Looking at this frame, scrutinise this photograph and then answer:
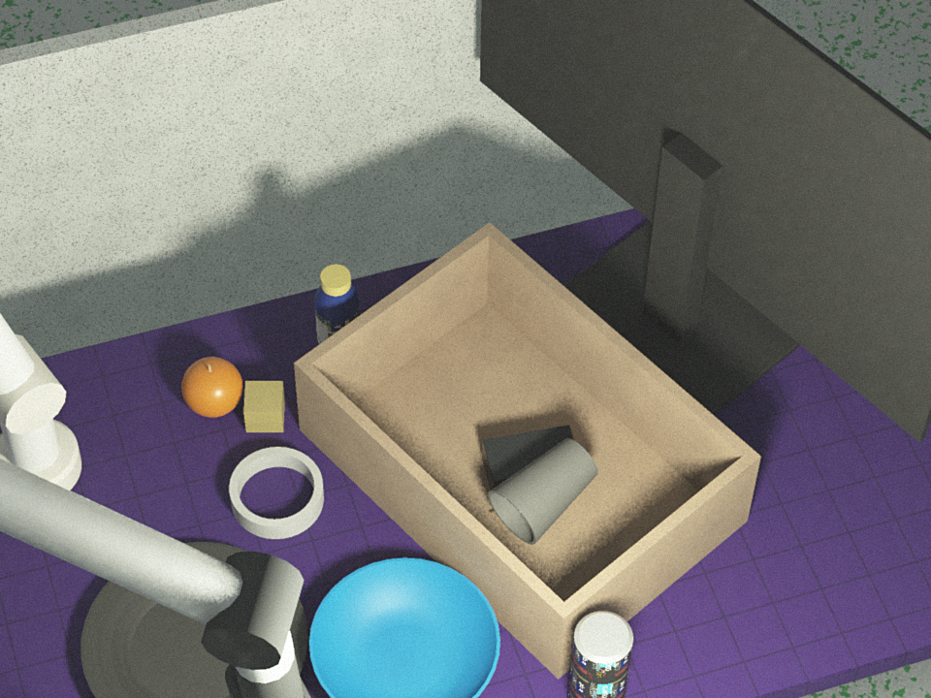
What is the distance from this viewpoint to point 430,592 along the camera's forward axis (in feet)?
7.457

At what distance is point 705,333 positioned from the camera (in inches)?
96.90

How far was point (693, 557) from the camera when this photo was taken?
229.8cm

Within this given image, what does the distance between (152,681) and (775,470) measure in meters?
0.654

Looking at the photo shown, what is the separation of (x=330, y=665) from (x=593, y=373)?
41.1 centimetres

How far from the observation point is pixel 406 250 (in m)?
2.803

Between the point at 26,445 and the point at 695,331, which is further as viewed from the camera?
the point at 695,331

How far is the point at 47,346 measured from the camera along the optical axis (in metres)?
2.731

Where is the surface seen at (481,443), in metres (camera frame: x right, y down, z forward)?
(0.016, 0.096, 2.389)

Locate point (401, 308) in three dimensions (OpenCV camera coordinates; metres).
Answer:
(-0.064, -0.040, 2.362)

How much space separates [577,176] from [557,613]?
78.5cm

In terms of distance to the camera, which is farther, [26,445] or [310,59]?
[310,59]

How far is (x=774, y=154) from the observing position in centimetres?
216.5

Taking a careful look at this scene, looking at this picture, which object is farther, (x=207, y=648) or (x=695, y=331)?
(x=695, y=331)

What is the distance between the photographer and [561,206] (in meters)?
2.832

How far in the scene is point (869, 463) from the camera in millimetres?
2383

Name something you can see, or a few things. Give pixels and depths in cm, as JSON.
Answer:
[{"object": "cup", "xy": [543, 490], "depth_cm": 226.3}]

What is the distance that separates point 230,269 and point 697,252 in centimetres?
63.7
